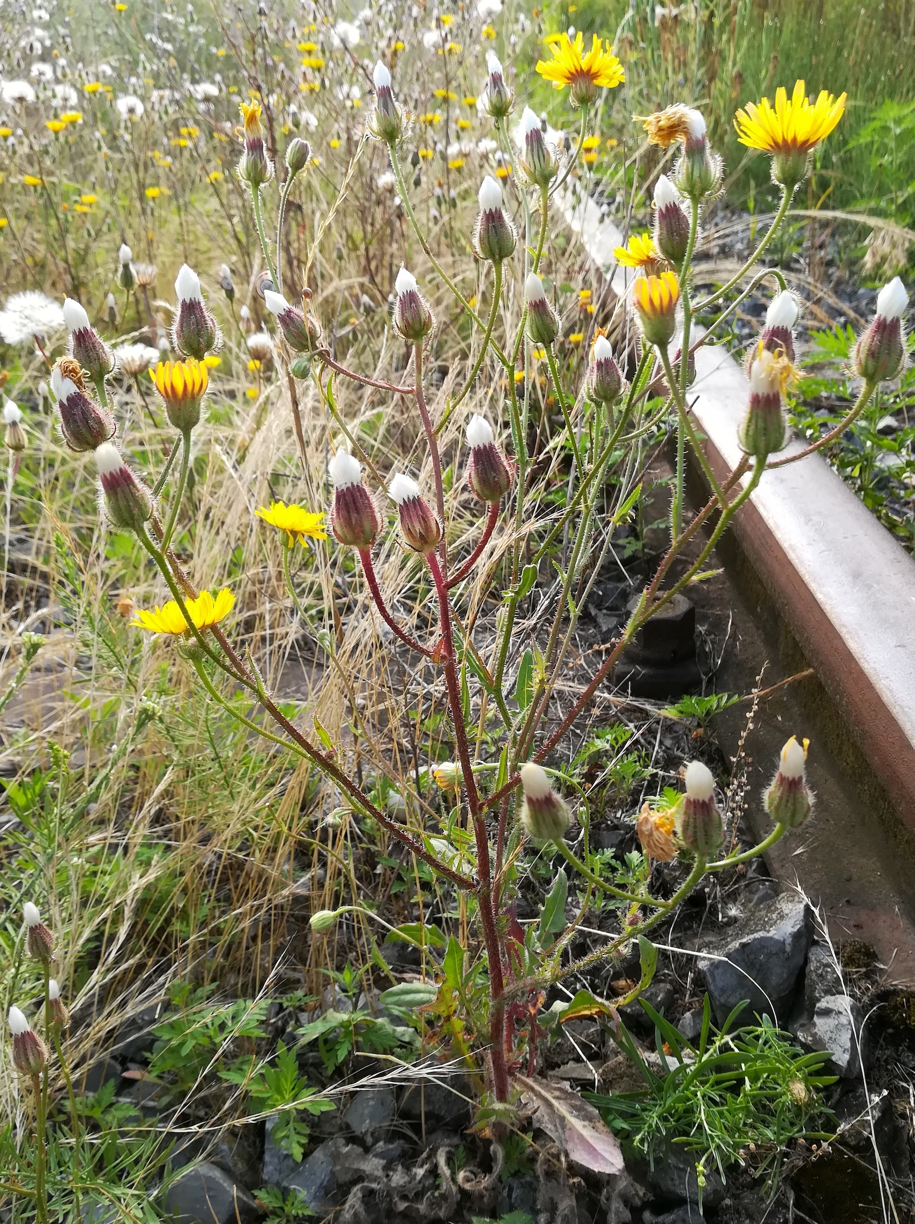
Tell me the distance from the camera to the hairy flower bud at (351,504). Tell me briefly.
Roughly 23.6cm from the viewpoint.
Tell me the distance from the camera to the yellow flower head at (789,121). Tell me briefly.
Roughly 25.7cm from the viewpoint.
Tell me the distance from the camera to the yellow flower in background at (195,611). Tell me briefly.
Roughly 26.3cm from the viewpoint.
